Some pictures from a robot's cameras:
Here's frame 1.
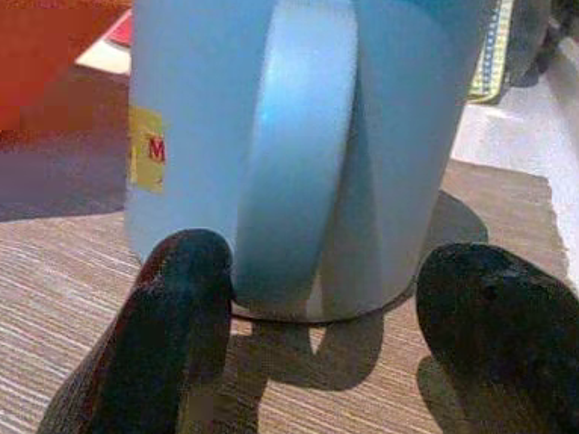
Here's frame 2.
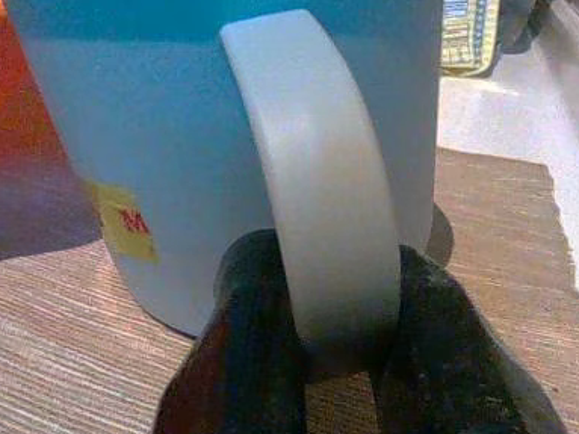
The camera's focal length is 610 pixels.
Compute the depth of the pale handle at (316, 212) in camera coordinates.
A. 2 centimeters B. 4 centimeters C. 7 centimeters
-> C.
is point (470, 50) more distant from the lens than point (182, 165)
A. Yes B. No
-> A.
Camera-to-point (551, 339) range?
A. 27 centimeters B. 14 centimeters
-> B.
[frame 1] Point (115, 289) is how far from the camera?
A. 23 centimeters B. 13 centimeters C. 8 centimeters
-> B.
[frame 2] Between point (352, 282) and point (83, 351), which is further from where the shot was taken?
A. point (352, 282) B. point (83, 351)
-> B.
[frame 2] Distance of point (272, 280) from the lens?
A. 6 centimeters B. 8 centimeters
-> B.
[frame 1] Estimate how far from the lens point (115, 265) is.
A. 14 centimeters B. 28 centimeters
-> A.
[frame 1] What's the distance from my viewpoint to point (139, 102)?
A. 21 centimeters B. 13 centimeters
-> B.
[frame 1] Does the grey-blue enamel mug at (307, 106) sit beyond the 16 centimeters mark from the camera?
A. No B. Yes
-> A.
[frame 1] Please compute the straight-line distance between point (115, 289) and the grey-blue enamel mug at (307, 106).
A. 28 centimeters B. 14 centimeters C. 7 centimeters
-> C.
